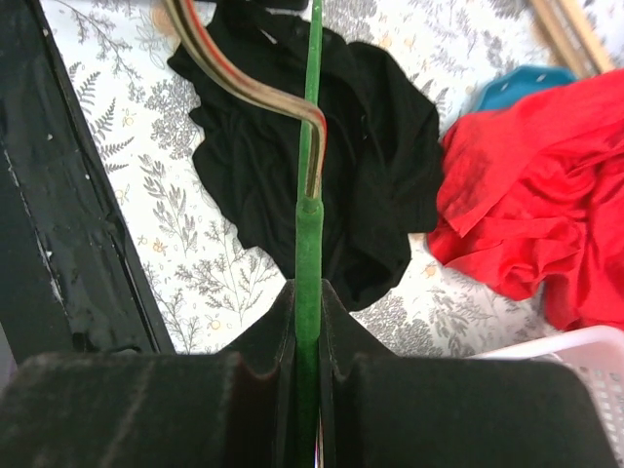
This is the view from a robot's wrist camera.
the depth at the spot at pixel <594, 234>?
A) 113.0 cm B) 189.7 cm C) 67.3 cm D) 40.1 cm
D) 40.1 cm
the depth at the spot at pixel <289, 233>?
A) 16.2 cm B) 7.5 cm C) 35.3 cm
C) 35.3 cm
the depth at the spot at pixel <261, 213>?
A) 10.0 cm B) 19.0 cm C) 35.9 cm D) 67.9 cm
C) 35.9 cm
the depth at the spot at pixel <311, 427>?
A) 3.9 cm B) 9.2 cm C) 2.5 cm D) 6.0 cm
B) 9.2 cm
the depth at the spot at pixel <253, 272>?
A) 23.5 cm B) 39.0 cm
B) 39.0 cm
